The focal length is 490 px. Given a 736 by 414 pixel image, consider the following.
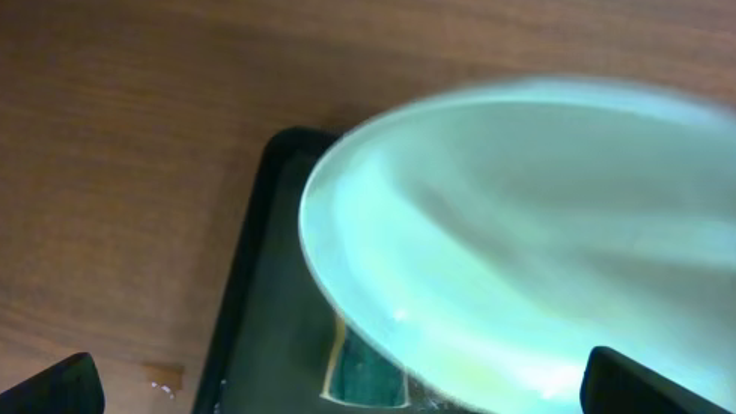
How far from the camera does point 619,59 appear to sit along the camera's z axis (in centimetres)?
39.1

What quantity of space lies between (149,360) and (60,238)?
0.113 metres

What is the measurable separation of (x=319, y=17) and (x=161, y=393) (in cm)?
30.7

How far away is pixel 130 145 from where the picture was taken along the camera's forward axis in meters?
0.365

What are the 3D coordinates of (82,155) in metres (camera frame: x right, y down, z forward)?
(-0.219, -0.039, 0.362)

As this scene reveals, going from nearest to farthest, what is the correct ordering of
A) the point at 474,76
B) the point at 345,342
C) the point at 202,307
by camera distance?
the point at 345,342 → the point at 202,307 → the point at 474,76

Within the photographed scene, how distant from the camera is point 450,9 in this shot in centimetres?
39.5

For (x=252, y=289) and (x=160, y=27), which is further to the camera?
(x=160, y=27)

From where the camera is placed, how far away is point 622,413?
85 millimetres

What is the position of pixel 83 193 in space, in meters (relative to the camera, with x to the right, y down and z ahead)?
(-0.215, -0.010, 0.357)

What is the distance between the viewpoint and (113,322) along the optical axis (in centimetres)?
33.9

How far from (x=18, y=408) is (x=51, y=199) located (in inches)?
13.49

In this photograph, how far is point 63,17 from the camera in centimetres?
38.5

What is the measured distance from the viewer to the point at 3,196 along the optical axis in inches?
13.96

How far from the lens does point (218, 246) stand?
1.156 ft

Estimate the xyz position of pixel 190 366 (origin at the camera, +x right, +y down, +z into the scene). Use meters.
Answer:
(-0.124, 0.112, 0.336)

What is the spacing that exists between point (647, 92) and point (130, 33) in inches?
16.22

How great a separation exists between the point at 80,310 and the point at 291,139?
0.196m

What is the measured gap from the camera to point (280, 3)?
15.45 inches

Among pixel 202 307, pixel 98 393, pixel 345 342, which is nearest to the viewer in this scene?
pixel 98 393

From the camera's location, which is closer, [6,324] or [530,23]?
[6,324]

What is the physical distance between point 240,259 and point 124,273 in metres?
0.094

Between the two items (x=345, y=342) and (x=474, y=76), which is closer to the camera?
(x=345, y=342)
